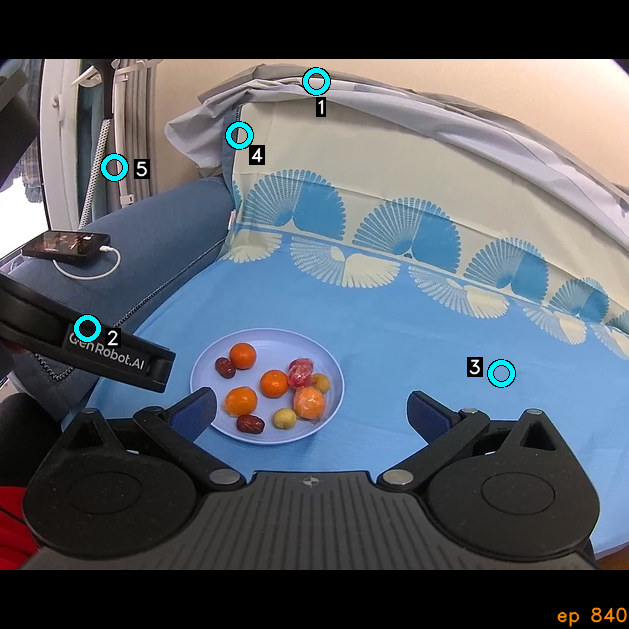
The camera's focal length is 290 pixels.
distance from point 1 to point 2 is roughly 79.4 cm
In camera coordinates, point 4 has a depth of 65.7 cm.
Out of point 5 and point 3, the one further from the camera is point 5.
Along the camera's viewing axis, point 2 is 8.4 cm out.
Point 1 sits 57.0 cm from the camera.
